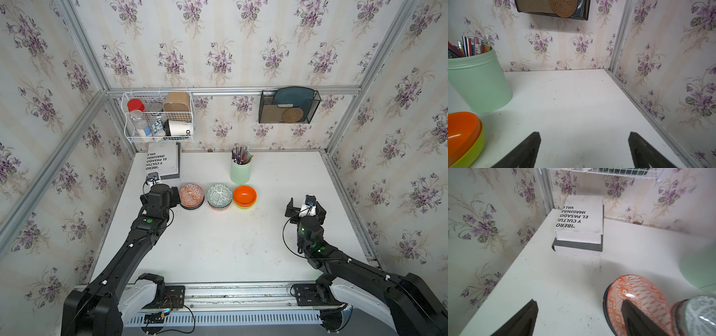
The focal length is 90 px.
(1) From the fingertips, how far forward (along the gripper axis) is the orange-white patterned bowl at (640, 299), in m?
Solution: about 0.084 m
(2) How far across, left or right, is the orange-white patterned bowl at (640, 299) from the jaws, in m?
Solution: right: 0.140 m
